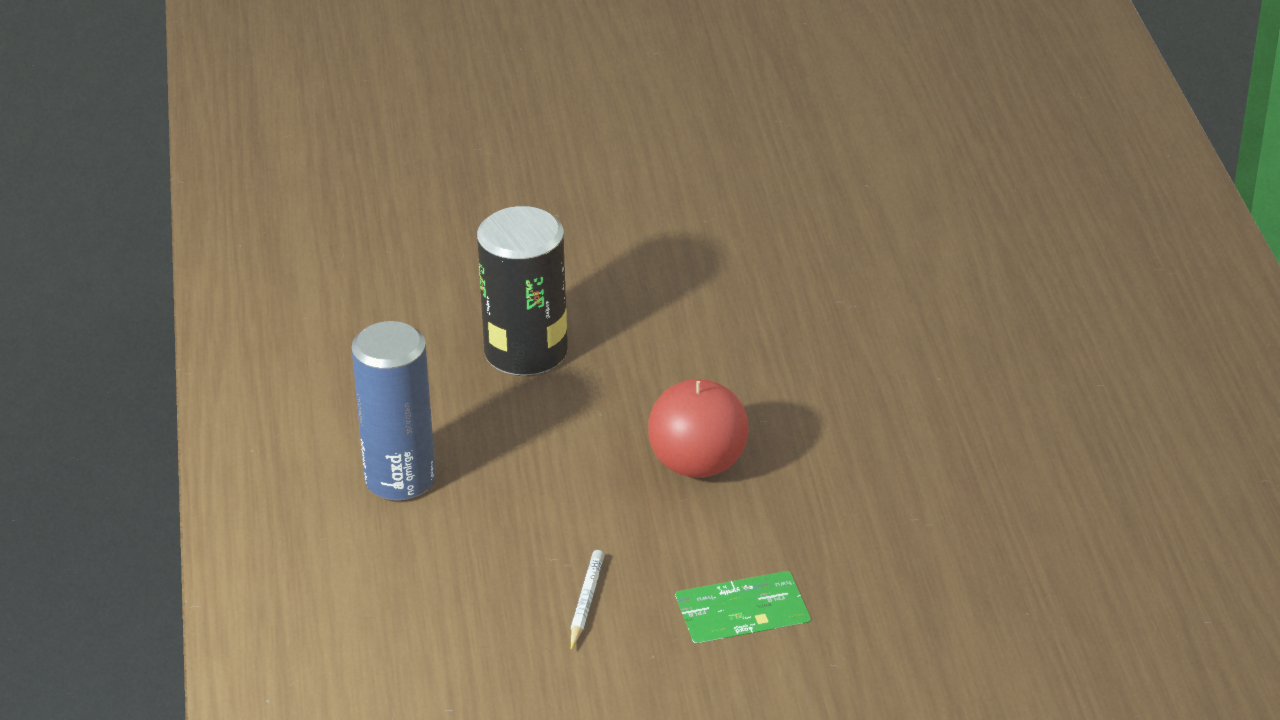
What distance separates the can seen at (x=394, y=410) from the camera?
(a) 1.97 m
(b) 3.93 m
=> a
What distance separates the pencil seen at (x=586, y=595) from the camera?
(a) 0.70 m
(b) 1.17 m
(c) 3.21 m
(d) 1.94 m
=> d
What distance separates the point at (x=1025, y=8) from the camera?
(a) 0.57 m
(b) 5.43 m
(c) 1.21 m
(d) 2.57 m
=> d
